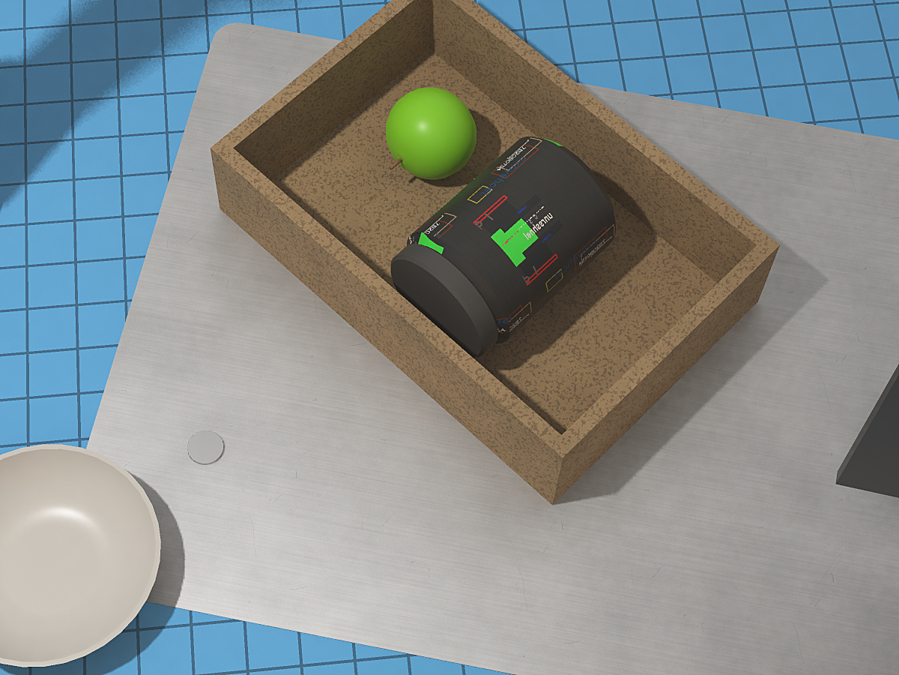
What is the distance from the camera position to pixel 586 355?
1.18 meters

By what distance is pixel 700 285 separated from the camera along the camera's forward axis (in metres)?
1.20

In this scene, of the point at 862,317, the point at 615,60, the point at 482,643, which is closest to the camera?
the point at 482,643

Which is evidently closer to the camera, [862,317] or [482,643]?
[482,643]

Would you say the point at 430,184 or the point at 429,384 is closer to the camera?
the point at 429,384

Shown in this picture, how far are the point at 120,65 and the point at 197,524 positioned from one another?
34.5cm

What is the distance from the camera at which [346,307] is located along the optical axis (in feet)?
3.83

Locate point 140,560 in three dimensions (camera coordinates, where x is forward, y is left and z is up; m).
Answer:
(1.093, 0.184, -0.133)

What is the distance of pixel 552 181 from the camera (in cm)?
113.1

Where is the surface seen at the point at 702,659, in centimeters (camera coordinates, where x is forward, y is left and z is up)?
(109.2, -15.0, -19.1)

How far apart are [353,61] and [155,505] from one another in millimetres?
317

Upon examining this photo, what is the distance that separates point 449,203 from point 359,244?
9.2 cm

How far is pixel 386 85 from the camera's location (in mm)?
1266

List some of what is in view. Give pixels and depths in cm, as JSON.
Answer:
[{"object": "coin", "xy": [205, 447], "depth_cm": 114.2}, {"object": "bowl", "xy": [70, 553], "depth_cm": 110.6}]

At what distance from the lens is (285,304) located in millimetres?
1191

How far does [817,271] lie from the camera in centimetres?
121.3

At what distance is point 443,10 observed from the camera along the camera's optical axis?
4.026ft

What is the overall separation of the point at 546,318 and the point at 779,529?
0.20 m
